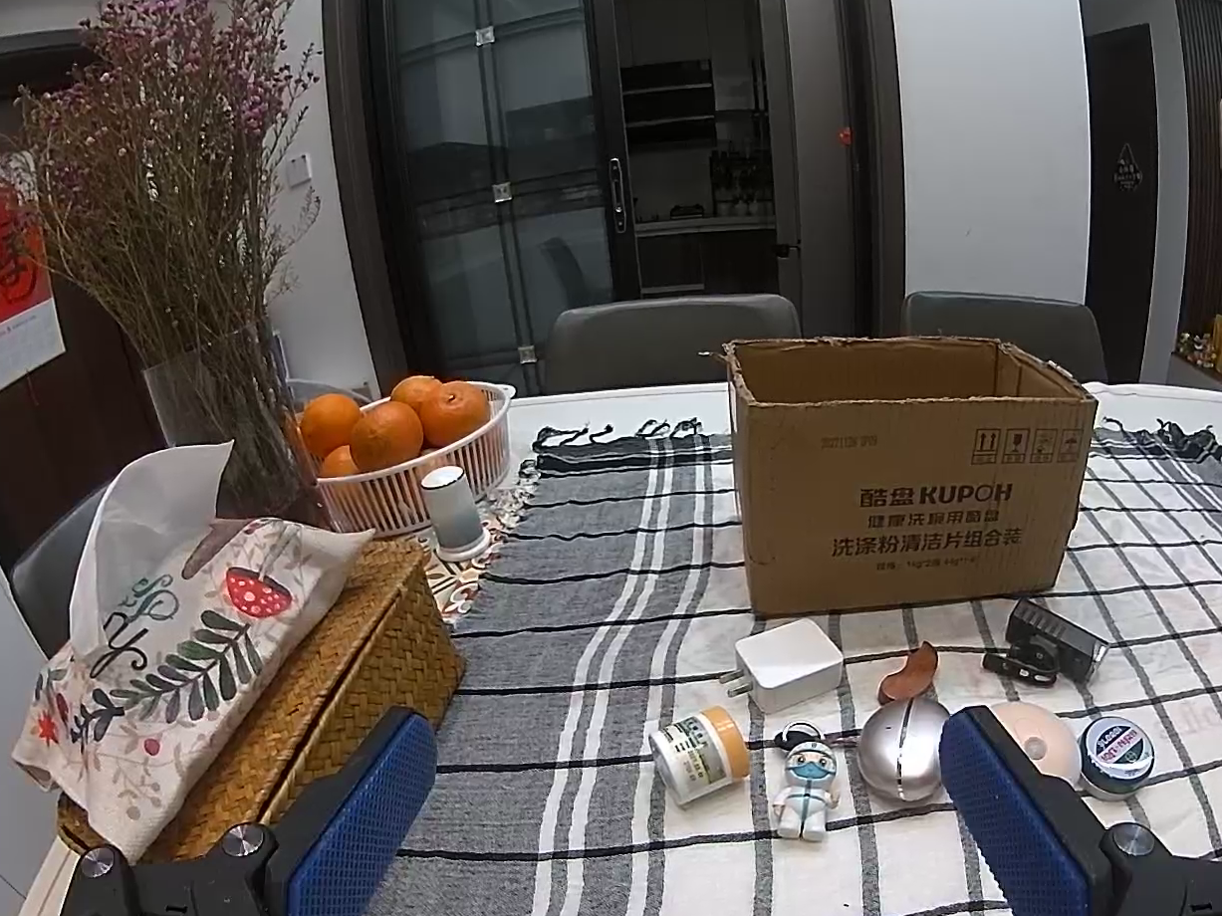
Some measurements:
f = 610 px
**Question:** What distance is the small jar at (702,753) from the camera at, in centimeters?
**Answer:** 27.8 centimeters

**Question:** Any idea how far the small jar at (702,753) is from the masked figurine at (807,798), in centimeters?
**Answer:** 5.5 centimeters

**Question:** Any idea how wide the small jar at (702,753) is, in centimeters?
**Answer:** 4.4 centimeters

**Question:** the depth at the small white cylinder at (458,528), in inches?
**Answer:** 19.4 inches

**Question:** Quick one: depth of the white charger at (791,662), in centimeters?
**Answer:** 34.4 centimeters

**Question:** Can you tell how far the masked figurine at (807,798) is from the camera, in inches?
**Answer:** 10.6 inches

